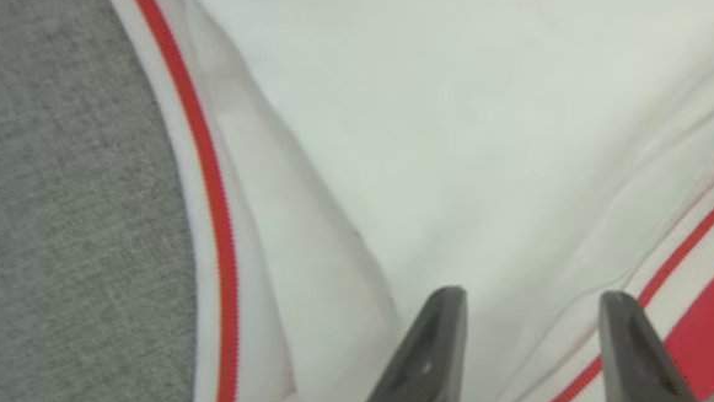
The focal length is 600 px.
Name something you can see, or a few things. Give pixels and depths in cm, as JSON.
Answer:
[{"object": "garment", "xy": [492, 78], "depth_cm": 13.6}]

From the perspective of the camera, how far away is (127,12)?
14.6 centimetres

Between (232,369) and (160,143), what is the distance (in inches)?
1.97

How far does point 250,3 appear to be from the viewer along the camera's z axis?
13.8 cm

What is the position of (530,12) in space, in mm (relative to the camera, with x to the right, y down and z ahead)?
(40, -44, 139)

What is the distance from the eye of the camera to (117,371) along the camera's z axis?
13.3 cm

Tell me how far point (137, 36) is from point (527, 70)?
0.084 meters

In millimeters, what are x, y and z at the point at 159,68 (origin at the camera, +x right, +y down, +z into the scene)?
(-40, -27, 143)

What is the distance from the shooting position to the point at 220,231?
137 millimetres

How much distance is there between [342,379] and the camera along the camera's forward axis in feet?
0.413

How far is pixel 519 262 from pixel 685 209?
0.049 meters

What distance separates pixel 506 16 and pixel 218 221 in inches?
3.08

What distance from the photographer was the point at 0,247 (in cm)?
13.6

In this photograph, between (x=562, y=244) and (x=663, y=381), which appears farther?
(x=562, y=244)

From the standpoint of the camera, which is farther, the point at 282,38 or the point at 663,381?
the point at 282,38

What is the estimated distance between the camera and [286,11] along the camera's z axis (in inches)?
5.43

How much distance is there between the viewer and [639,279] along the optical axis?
13.8cm
